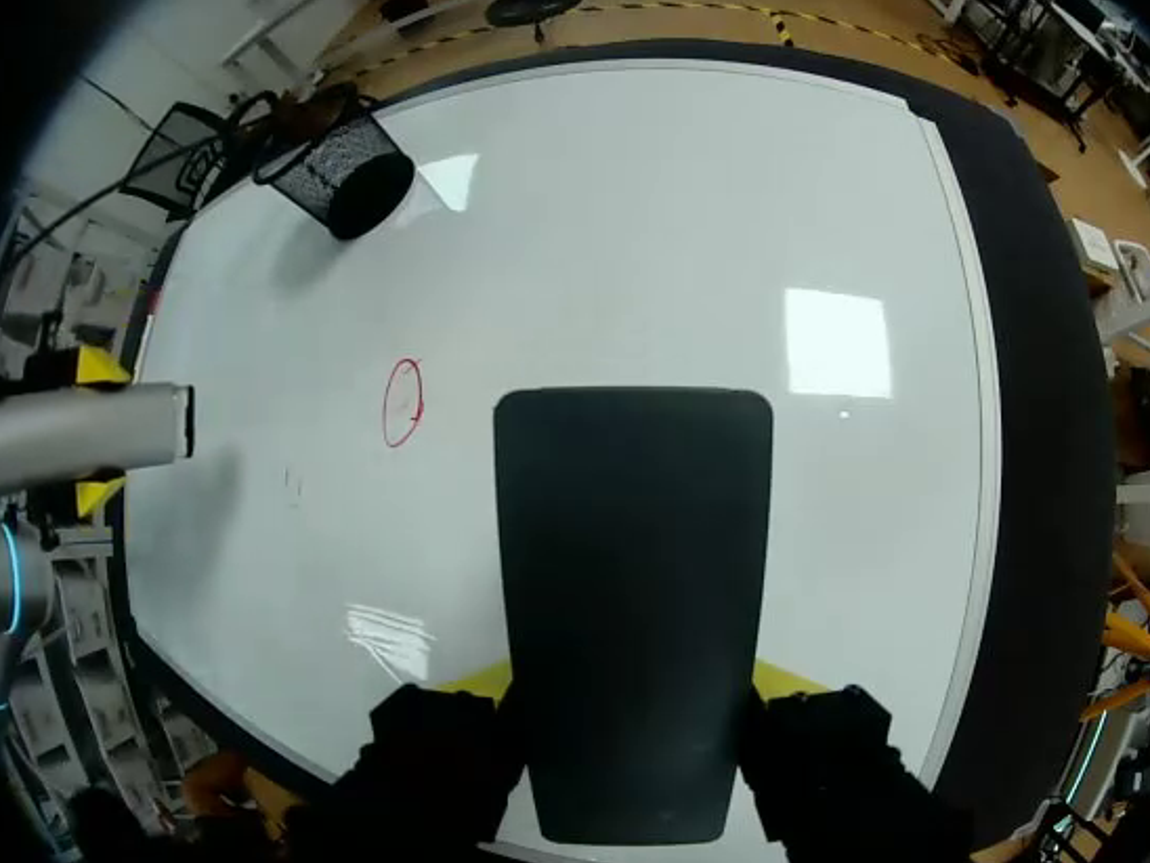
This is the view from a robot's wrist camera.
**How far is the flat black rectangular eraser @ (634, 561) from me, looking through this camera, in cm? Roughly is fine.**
About 8 cm.

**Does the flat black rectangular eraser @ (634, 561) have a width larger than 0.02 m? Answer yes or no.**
Yes.

